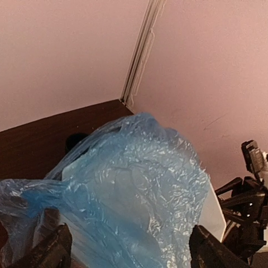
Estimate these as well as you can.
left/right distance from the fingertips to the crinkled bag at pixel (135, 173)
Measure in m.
Right by 0.006 m

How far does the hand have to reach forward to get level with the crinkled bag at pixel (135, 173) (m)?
0.122 m

